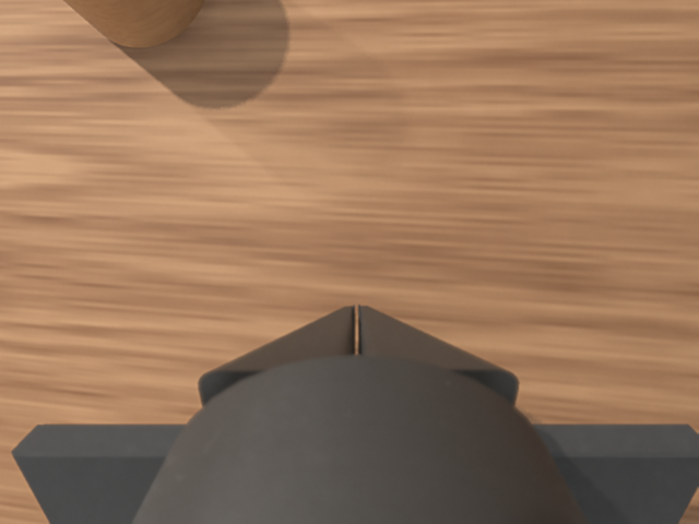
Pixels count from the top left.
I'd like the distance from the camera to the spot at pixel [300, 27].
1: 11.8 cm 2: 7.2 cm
1: 11.8 cm
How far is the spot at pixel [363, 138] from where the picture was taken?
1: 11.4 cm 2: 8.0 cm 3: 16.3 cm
1: 11.4 cm
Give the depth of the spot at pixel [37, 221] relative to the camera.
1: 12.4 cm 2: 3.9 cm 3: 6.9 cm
1: 12.4 cm
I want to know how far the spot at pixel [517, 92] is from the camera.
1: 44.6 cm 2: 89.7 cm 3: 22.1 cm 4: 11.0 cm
4: 11.0 cm
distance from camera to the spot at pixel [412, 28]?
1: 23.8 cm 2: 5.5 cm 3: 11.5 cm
3: 11.5 cm
